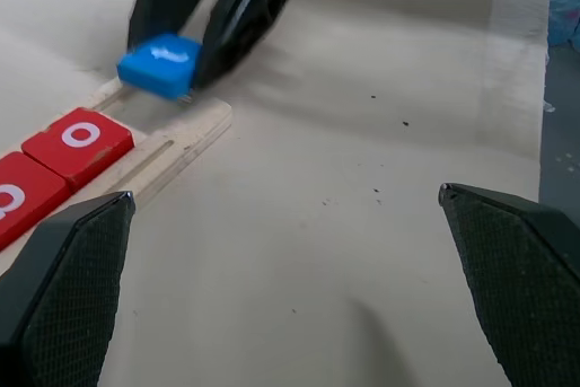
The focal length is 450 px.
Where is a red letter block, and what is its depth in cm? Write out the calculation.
Pixel: (82, 143)
Edge pixels: (48, 168), (110, 119)
Size in pixels = √((110 - 48)² + (168 - 119)²) = 79 px
True size ≈ 3.1 cm
Depth = focal length × true size / size in pixels = 450 × 3.1 / 79 = 17.7 cm
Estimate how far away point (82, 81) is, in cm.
21.4
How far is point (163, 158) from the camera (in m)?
0.170
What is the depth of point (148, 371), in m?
0.116
